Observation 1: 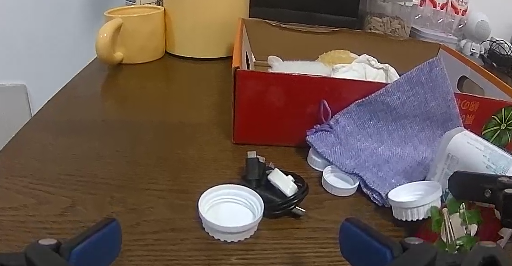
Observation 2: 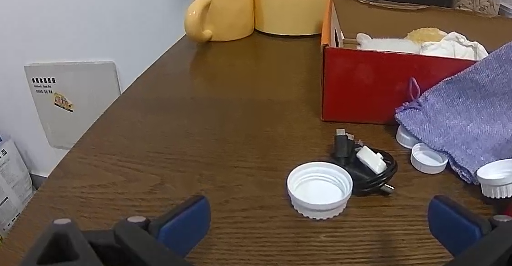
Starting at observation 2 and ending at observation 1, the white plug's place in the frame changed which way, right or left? left
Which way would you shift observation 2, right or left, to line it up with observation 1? left
